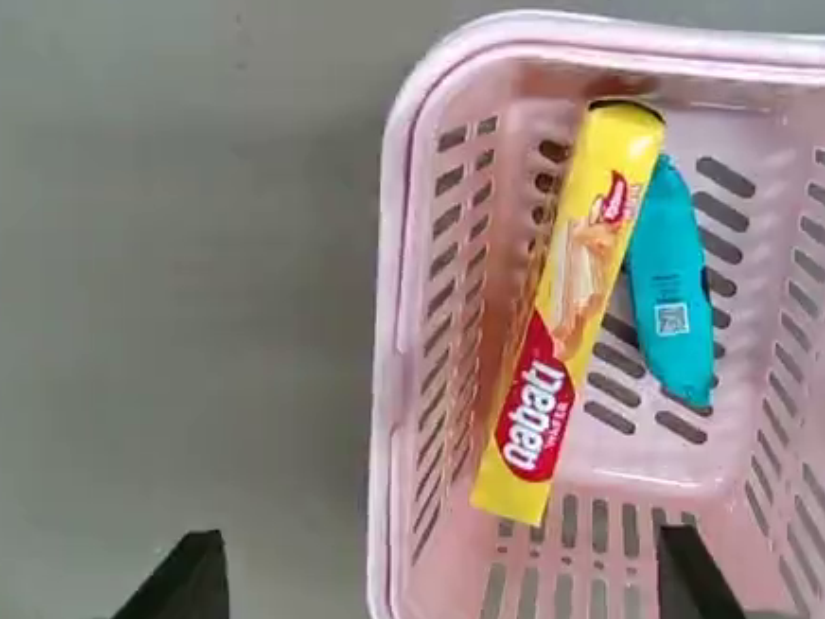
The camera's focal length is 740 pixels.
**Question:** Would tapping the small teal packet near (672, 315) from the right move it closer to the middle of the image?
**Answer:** yes

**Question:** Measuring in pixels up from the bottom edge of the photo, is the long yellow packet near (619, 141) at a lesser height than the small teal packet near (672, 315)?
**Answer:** no

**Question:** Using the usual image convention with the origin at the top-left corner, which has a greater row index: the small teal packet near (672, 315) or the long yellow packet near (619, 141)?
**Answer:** the small teal packet

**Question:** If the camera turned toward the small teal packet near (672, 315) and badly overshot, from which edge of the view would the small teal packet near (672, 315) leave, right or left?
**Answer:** left

